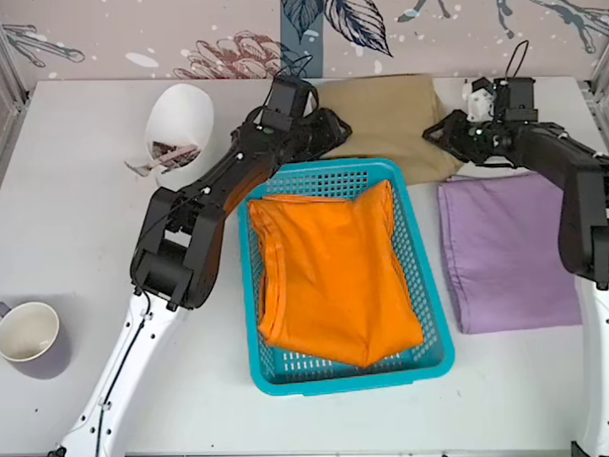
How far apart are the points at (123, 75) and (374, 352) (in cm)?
73.6
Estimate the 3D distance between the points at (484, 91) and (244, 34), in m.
0.464
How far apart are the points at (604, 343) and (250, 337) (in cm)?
41.6
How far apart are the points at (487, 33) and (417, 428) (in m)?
0.752
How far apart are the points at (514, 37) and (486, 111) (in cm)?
25.1
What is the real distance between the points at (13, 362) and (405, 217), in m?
0.580
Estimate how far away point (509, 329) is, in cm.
89.0
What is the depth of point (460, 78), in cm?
125.8
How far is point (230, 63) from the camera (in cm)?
124.6
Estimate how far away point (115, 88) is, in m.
1.250
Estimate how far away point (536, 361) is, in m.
0.899
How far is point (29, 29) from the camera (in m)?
1.181
